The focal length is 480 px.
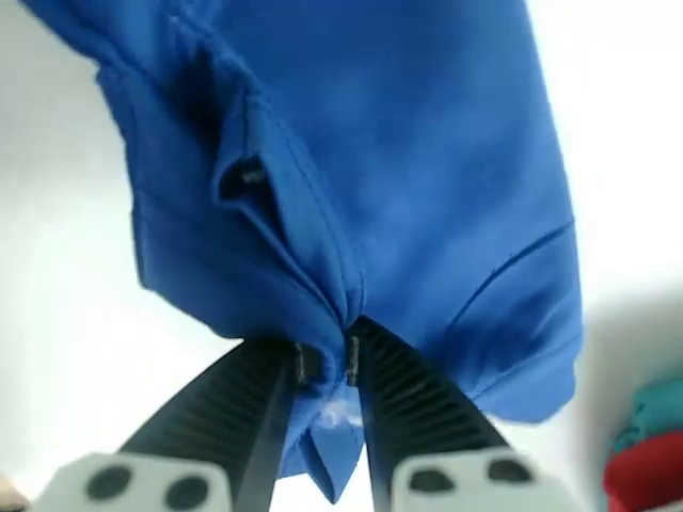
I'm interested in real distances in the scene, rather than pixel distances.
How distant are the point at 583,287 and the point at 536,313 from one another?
3.5 centimetres

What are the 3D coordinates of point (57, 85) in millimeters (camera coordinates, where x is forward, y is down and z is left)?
(149, -53, 92)

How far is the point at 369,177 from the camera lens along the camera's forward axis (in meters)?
0.143

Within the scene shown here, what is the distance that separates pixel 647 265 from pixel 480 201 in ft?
0.250

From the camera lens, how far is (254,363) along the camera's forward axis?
0.109 metres

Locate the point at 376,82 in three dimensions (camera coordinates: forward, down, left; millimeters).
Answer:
(136, -49, -7)

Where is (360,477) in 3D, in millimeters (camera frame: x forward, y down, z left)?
(209, 96, -3)

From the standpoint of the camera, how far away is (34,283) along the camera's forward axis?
0.173 metres

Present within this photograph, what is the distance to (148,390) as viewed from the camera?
7.53 inches

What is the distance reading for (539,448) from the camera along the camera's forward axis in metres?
0.206

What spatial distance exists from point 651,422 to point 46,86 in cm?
24.8

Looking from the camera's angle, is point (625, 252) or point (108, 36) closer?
point (108, 36)

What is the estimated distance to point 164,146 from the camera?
12.5 centimetres

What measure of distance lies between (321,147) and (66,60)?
0.083 metres

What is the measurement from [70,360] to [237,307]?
3.94 inches

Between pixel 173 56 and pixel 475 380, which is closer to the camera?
pixel 173 56

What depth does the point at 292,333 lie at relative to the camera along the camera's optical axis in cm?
12.4

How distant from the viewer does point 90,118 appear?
0.153 meters

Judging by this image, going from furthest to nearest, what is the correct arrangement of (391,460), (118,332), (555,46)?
1. (118,332)
2. (555,46)
3. (391,460)

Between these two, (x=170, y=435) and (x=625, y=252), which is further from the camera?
(x=625, y=252)

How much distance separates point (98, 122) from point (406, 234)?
0.104 meters

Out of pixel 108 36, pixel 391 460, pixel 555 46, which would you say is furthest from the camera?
pixel 555 46

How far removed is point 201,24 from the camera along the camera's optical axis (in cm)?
12.7
